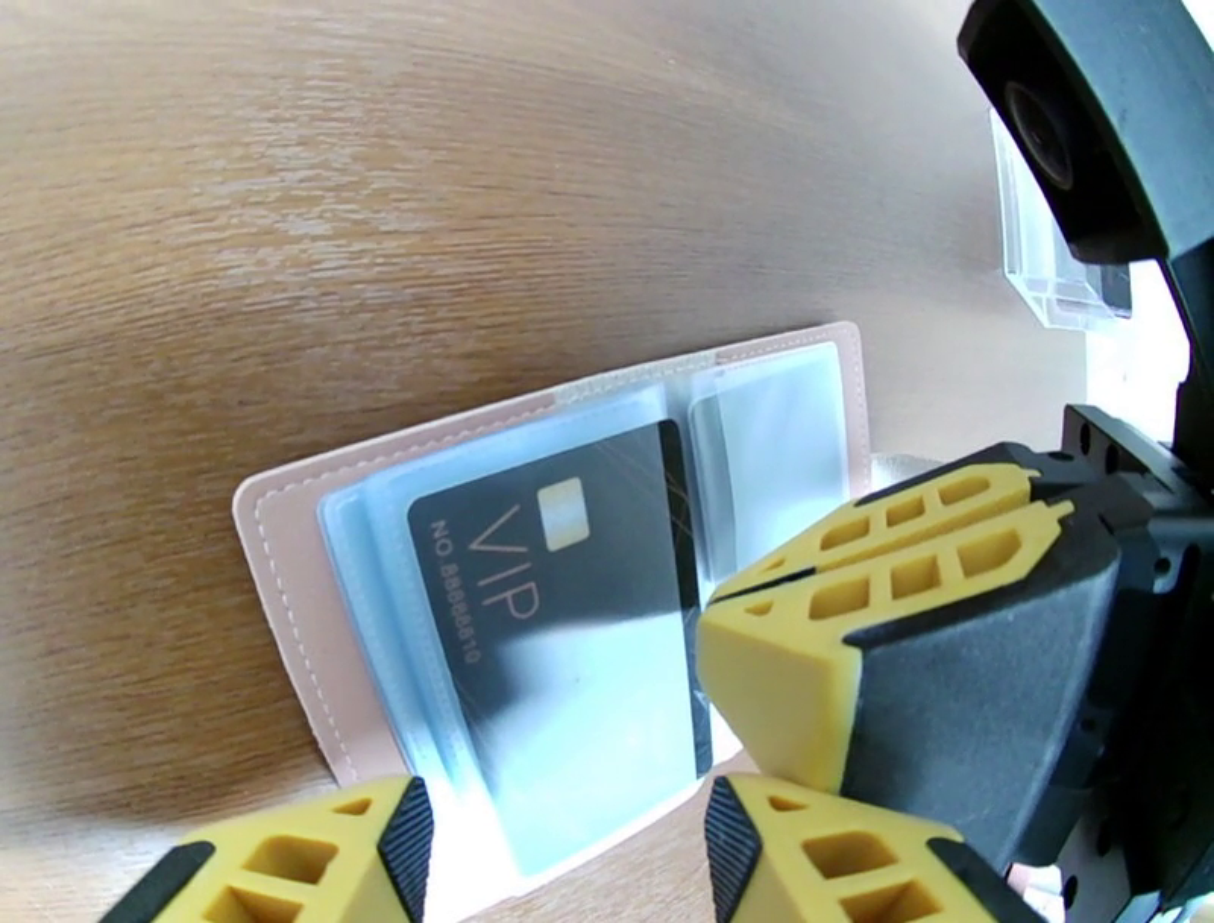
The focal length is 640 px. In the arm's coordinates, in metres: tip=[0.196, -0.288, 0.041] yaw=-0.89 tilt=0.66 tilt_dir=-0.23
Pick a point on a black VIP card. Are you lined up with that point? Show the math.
Black VIP card: pixel (553, 585)
Going straight down, the gripper lands at: (507, 722)
Error right in the picture: about 0.010 m
Error up in the picture: about 0.027 m
Picture right, in the arm's axes = (cos(yaw), sin(yaw)) = (cos(-0.89), sin(-0.89)) = (0.629, -0.777)
Picture up, in the arm's axes = (-sin(yaw), cos(yaw)) = (0.777, 0.629)
Move = error right * picture right + error up * picture up = 0.010 * (0.629, -0.777) + 0.027 * (0.777, 0.629) = (0.027, 0.009) m
Goal = tip + move = (0.196, -0.288) + (0.027, 0.009) = (0.223, -0.279) m
Length of the move = sqrt(0.027^2 + 0.009^2) = 0.028 m
Lined up (within 0.02 m)? 0.028 >= 0.02, so no
